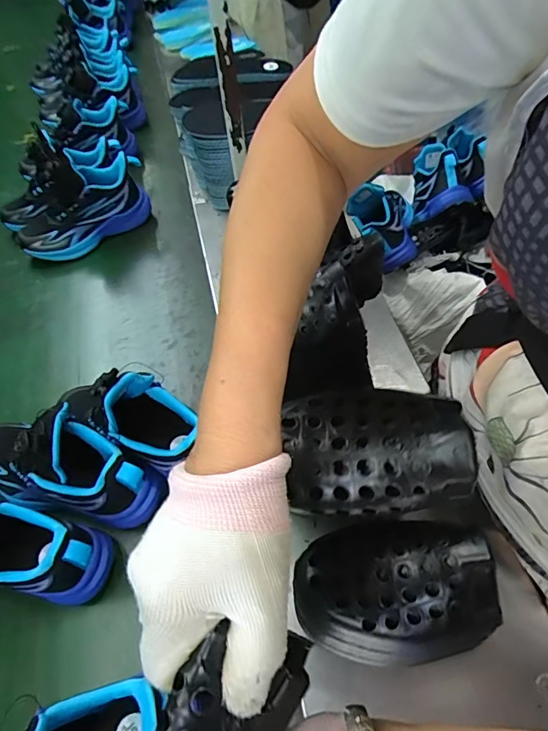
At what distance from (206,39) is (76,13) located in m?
0.41

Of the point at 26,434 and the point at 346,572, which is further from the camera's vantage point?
the point at 26,434

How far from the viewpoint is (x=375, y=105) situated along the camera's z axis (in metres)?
0.23

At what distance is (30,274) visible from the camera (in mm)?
808

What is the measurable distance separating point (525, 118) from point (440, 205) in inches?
29.14

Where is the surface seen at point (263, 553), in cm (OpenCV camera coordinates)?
(-0.5, 8.2, 19.4)

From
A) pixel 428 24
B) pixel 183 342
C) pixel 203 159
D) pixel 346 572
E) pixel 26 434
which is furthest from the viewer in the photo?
pixel 203 159

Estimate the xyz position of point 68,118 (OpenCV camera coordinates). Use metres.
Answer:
(-0.413, -0.495, 0.920)

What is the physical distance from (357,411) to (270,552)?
5.01 inches

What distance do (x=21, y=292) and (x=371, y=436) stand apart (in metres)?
0.71

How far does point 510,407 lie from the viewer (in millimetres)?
297

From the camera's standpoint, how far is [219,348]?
0.23 m

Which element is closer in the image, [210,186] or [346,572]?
[346,572]

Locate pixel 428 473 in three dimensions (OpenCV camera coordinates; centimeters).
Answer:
(8.8, 6.2, 25.4)

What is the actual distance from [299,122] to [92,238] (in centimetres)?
65.2

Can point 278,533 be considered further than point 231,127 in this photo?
No

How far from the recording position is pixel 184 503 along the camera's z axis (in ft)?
0.65

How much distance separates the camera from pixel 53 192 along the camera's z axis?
765 millimetres

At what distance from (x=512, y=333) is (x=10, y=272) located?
0.82 m

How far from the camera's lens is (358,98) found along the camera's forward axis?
23.2 cm

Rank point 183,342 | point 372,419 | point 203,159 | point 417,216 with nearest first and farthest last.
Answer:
1. point 372,419
2. point 183,342
3. point 203,159
4. point 417,216

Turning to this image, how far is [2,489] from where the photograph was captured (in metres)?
0.51

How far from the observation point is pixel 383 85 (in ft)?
0.73
